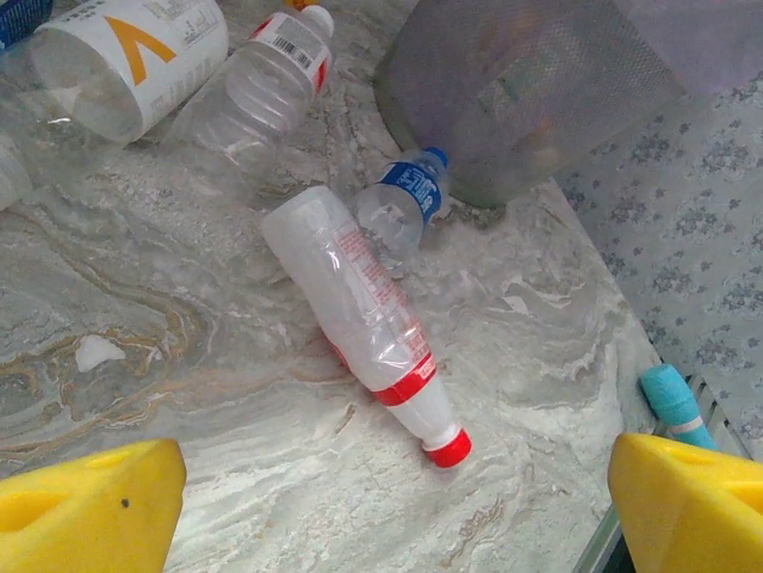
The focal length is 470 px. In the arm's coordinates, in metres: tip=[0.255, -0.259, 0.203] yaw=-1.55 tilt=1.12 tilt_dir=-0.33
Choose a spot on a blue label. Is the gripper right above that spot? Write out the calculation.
Blue label: at (407, 176)
Spot straight below the gripper: (167, 529)
Error right in the image ~ 0.102 m
Error up in the image ~ 0.242 m
Image right, in the arm's axes = (cos(yaw), sin(yaw)) = (cos(-1.55), sin(-1.55)) = (0.021, -1.000)
Image up, in the arm's axes = (-sin(yaw), cos(yaw)) = (1.000, 0.021)
Move = error right * image right + error up * image up = 0.102 * (0.021, -1.000) + 0.242 * (1.000, 0.021) = (0.244, -0.097) m
Goal = tip + move = (0.255, -0.259) + (0.244, -0.097) = (0.499, -0.356) m
Length of the move = sqrt(0.244**2 + (-0.097)**2) = 0.263 m
Lined up (within 0.02 m)? 0.263 >= 0.02, so no
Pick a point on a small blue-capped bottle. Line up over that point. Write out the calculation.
Small blue-capped bottle: at (398, 205)
Spot straight below the gripper: (167, 529)
Error right in the image ~ 0.098 m
Error up in the image ~ 0.215 m
Image right, in the arm's axes = (cos(yaw), sin(yaw)) = (cos(-1.55), sin(-1.55)) = (0.021, -1.000)
Image up, in the arm's axes = (-sin(yaw), cos(yaw)) = (1.000, 0.021)
Move = error right * image right + error up * image up = 0.098 * (0.021, -1.000) + 0.215 * (1.000, 0.021) = (0.217, -0.093) m
Goal = tip + move = (0.255, -0.259) + (0.217, -0.093) = (0.472, -0.352) m
Length of the move = sqrt(0.217**2 + (-0.093)**2) = 0.236 m
Already lined up (within 0.02 m)? 0.236 >= 0.02, so no
